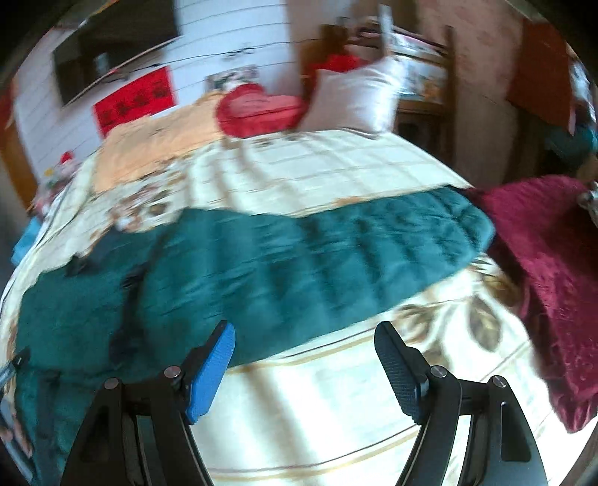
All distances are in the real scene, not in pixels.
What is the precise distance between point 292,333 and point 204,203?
286mm

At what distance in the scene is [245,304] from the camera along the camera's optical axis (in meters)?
0.177

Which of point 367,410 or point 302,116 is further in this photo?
point 302,116

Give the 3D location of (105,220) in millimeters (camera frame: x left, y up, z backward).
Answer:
(493, 113, -415)

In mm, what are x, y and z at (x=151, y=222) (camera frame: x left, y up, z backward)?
(281, 80, -361)

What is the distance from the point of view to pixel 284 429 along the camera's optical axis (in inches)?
5.74

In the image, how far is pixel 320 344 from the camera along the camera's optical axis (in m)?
0.196

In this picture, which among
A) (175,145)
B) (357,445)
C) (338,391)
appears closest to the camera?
(357,445)

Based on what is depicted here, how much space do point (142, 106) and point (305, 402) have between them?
1371 mm

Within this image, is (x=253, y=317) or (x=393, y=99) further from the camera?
(x=393, y=99)

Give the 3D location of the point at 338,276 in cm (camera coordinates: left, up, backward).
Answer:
(-3.4, -1.0, -20.7)

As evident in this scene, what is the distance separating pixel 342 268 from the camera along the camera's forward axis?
21.3cm

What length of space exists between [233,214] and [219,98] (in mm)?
996

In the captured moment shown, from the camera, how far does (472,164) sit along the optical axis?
2.463ft

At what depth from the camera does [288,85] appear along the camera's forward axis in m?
0.906

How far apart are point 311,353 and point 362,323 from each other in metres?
0.055

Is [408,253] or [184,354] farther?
[408,253]

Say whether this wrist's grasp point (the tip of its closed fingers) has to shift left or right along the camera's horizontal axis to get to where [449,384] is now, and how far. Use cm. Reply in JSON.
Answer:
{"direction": "right", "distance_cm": 5.0}

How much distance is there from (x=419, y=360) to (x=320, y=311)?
0.113 m

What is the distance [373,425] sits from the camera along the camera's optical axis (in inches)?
5.61

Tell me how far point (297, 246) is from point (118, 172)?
0.969m

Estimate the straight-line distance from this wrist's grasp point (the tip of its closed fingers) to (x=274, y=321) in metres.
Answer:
0.051

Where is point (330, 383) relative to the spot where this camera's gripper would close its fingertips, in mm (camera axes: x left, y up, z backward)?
(-23, -60, -42)

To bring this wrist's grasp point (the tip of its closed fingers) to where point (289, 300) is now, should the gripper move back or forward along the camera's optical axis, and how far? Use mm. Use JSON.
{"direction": "forward", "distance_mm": 56}

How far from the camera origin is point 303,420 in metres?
0.150

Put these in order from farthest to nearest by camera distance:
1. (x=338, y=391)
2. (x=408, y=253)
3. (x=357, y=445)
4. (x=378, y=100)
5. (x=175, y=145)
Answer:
1. (x=175, y=145)
2. (x=378, y=100)
3. (x=408, y=253)
4. (x=338, y=391)
5. (x=357, y=445)

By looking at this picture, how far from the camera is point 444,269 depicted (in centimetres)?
21.3
